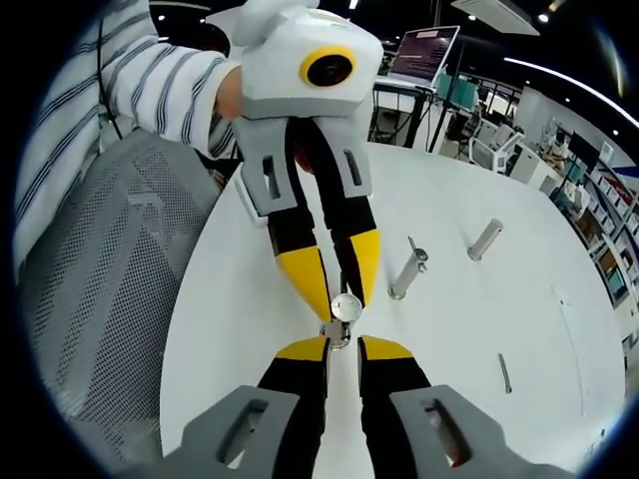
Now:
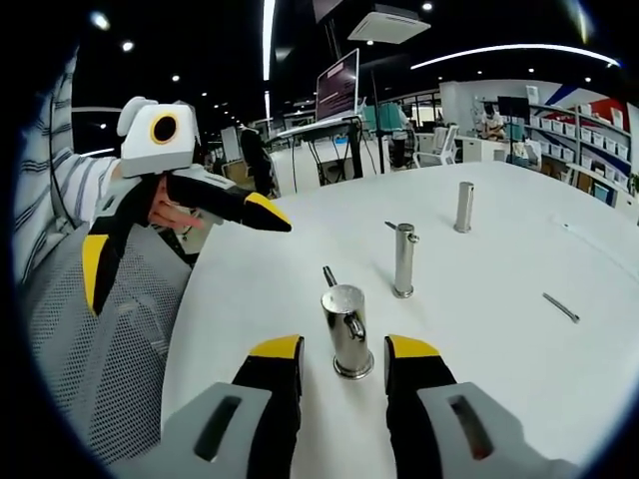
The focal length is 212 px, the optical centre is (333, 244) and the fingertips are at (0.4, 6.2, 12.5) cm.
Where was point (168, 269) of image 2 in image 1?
[194, 185]
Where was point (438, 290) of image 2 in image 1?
[424, 306]
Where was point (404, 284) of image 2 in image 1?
[400, 289]
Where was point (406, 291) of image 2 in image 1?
[399, 295]
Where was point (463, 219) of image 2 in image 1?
[480, 247]
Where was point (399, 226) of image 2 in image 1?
[417, 250]
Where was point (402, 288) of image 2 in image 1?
[397, 291]
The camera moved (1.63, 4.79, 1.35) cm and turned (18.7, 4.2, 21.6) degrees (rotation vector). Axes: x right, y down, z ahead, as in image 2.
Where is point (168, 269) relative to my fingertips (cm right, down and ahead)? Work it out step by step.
In image 1: (194, 185)
Lens distortion: too large to triangulate
Depth by eye ≈ 22.9 cm
Right of the camera ≈ -23.1 cm
Down from the camera ≈ 3.6 cm
From the fingertips = (right, down, depth) − fingertips = (-23.1, 3.6, 22.9) − (0.4, 6.2, 12.5) = (-23.5, -2.6, 10.4) cm
Between the fingers? no
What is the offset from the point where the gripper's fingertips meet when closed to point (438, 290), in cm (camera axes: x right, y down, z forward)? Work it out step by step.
In image 1: (424, 306)
Lens distortion: small
Corrected for the turn = (424, 306) rotated by (-18.7, -4.2, -21.6) degrees = (448, 344)
Shift in y = 344 − 290 = 54 px
Pixels from centre = 344 − 244 = 100 px
Depth = (focal length × move down − pixels from centre × move ahead) ÷ shift = (212 × 4.79 − 100 × 1.35) ÷ 54 = (1015.48 − 135) ÷ 54 = 880.48 ÷ 54 = 16.3 cm
Right of the camera ≈ 9.0 cm
Down from the camera ≈ 4.0 cm
From the fingertips = (right, down, depth) − fingertips = (9.0, 4.0, 16.3) − (0.4, 6.2, 12.5) = (8.6, -2.2, 3.8) cm
Between the fingers? no
